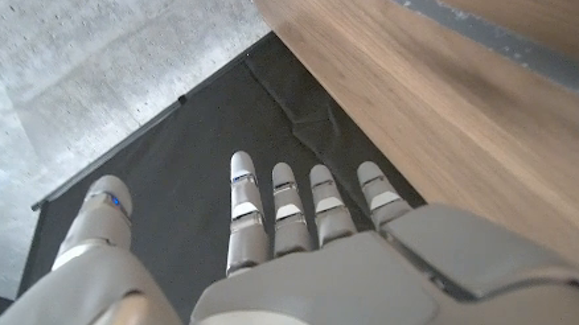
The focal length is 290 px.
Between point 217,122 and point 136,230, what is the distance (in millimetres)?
317

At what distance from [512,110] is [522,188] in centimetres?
6.7

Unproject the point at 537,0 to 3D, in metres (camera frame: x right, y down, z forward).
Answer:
(0.138, -0.084, 0.198)

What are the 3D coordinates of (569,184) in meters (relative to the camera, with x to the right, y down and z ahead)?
(0.189, 0.015, 0.234)

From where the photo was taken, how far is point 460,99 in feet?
0.959

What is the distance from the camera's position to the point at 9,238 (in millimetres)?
974

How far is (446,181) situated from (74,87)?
3.073 feet

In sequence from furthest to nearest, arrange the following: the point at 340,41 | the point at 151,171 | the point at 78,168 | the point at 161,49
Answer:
the point at 78,168, the point at 161,49, the point at 151,171, the point at 340,41

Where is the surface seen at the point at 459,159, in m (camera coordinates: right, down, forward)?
(0.171, -0.001, 0.335)

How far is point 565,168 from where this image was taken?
0.231 meters

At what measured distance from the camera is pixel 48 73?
74.2cm

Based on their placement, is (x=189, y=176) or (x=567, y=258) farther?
(x=189, y=176)

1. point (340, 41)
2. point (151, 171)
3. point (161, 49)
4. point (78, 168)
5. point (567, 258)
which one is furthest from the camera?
point (78, 168)

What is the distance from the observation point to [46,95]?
769 millimetres

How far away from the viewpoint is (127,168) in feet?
2.558

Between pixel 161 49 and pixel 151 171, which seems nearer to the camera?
pixel 151 171

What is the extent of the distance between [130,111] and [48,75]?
0.760 feet

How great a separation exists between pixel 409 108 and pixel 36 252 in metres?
0.927

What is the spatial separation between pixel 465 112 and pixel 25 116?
1.056m

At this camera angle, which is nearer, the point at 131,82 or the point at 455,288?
the point at 455,288

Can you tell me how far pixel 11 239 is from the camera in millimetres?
980

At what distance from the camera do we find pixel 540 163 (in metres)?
0.248

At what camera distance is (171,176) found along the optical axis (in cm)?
69.0
